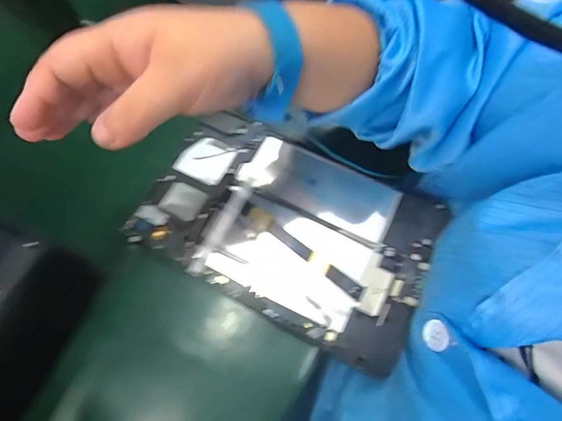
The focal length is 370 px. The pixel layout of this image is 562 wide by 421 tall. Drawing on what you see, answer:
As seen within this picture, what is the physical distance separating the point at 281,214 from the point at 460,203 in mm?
150

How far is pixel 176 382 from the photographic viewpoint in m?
0.338

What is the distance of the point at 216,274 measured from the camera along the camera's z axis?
0.294 metres

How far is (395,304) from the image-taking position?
0.941ft

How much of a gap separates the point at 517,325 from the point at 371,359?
0.374 ft

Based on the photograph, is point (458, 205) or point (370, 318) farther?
point (458, 205)

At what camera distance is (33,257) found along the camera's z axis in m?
0.236

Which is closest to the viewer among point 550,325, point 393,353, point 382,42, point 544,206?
point 550,325

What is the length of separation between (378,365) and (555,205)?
15.4 cm

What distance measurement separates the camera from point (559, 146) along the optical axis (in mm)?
204

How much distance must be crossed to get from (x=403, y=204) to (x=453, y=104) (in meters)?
0.093

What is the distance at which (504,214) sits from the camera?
22.0 cm

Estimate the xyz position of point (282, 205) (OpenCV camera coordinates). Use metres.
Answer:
(0.001, -0.004, 0.320)

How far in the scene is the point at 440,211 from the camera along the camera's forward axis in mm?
312

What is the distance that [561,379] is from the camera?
17.3cm

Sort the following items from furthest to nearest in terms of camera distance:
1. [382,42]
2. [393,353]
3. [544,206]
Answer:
[393,353]
[382,42]
[544,206]

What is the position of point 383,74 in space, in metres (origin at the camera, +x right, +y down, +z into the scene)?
(0.063, -0.084, 0.230)

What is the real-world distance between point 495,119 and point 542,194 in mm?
65

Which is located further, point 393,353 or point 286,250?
point 286,250

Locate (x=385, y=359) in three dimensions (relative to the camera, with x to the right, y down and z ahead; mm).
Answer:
(76, 108, 270)

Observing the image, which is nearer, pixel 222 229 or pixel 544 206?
pixel 544 206

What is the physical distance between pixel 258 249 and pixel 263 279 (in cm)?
2.5

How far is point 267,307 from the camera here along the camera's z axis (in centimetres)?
28.7
